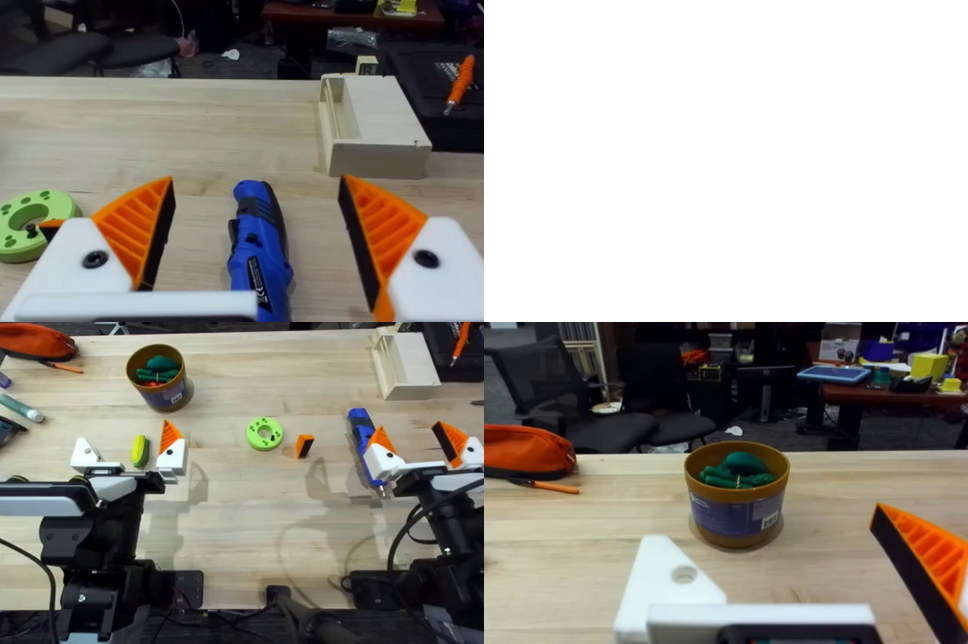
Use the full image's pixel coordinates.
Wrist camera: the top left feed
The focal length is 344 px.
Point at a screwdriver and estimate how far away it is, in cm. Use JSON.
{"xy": [259, 247], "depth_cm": 29.9}
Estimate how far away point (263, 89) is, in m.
0.62
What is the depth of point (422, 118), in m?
0.44
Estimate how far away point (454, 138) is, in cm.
44.7
